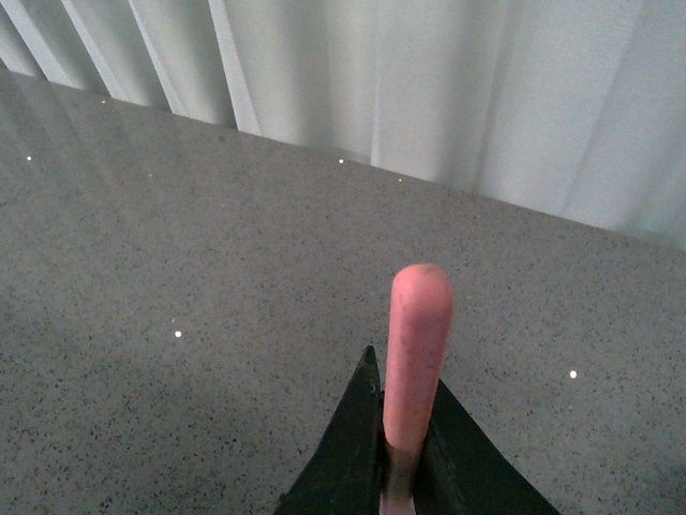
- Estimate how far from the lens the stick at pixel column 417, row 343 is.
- Around 6 cm.
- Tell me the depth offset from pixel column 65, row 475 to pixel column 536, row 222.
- Around 14 cm.
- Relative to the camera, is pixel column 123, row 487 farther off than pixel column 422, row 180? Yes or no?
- No.
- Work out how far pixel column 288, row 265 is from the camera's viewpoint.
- Around 41 cm.
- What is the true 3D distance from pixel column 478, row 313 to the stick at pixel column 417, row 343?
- Around 31 cm.
